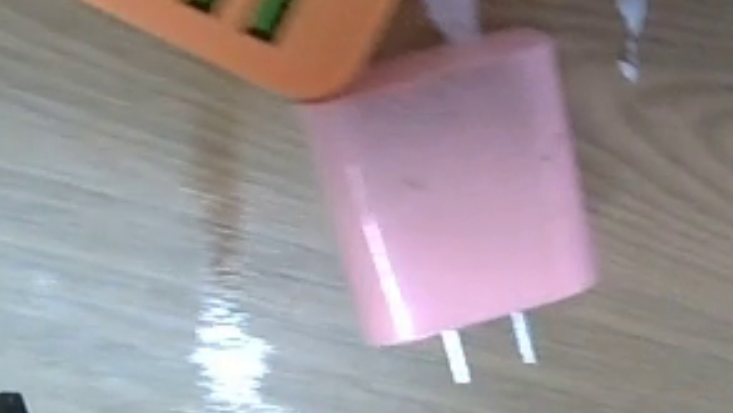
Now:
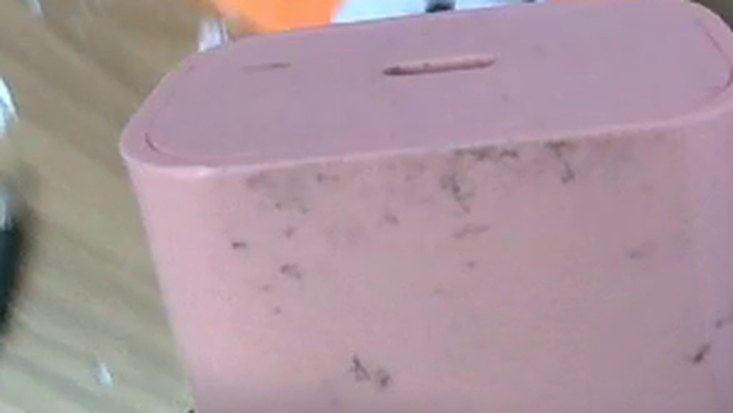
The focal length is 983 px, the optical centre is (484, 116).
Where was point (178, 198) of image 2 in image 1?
moved
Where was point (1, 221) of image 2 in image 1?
out of view
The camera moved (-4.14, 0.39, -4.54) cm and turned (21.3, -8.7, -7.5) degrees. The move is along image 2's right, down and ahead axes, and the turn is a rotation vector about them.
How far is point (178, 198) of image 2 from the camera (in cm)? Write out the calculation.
Match in image 1: it moved, so can't triangulate
Depth by eye ≈ 6.8 cm
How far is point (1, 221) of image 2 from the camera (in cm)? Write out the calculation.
Match in image 1: out of view, so can't triangulate
Depth by eye ≈ 21.7 cm
